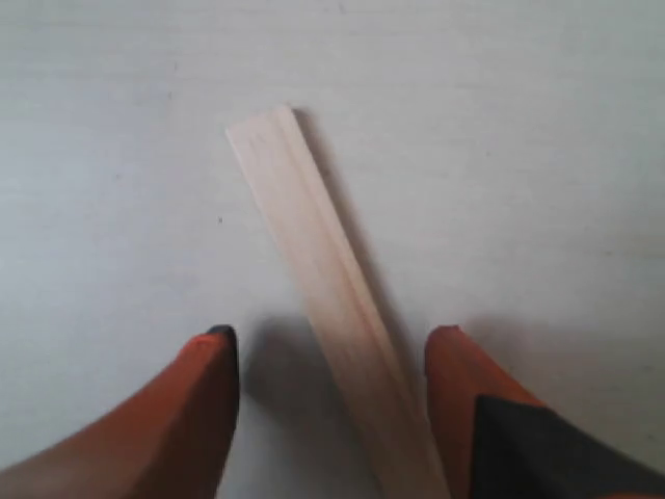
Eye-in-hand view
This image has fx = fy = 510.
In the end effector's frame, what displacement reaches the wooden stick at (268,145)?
The gripper should go 1.8cm to the left, 4.5cm up and 2.9cm forward.
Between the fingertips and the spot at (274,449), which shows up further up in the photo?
The fingertips are further up in the photo.
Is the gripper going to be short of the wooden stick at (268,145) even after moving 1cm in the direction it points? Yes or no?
yes
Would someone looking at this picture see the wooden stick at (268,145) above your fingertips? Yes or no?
Yes.
